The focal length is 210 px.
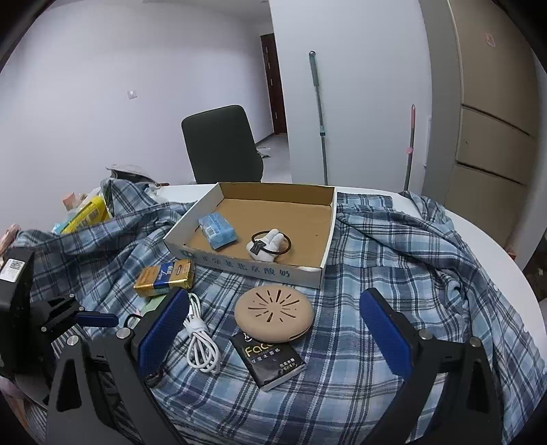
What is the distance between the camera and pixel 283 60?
1020mm

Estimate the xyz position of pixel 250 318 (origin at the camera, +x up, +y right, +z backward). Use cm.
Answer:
(-8.6, -2.2, -18.8)

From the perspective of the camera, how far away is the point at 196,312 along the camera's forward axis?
0.737ft

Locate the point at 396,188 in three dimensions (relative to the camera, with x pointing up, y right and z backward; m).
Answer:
(0.280, 0.851, -1.251)

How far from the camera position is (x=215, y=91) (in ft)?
7.44

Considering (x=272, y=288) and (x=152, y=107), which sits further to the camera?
(x=152, y=107)

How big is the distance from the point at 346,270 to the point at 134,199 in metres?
0.42

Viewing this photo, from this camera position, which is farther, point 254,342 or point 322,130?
point 322,130

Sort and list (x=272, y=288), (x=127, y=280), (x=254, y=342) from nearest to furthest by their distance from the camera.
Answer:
(x=254, y=342) < (x=272, y=288) < (x=127, y=280)

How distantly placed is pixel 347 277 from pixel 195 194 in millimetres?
425

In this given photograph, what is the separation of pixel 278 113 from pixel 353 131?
3077 mm

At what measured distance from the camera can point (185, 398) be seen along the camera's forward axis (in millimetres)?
145

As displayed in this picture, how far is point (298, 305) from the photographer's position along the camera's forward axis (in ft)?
0.68

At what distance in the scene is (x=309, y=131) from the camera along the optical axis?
1.27 metres

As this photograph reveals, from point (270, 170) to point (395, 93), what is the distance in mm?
1881

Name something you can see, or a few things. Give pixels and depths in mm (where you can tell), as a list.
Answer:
- round white table [503, 256]
- blue plaid cloth [393, 274]: 243 mm

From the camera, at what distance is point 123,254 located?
0.31 meters

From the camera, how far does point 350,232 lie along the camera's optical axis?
0.32 m
